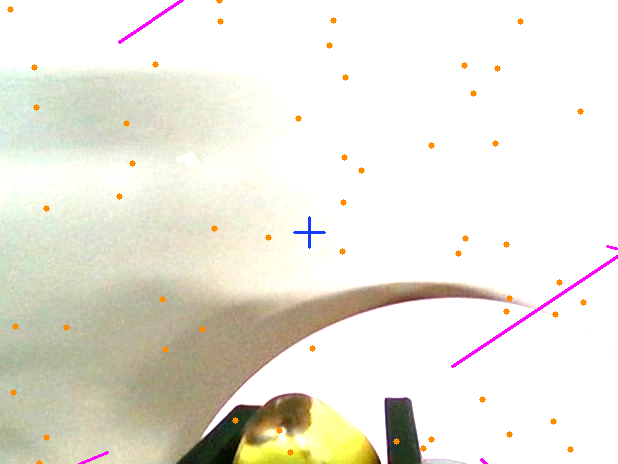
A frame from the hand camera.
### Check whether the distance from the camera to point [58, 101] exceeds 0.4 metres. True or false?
False

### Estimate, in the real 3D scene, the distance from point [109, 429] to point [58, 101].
roughly 0.122 metres

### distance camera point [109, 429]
It's roughly 0.241 metres from the lens.

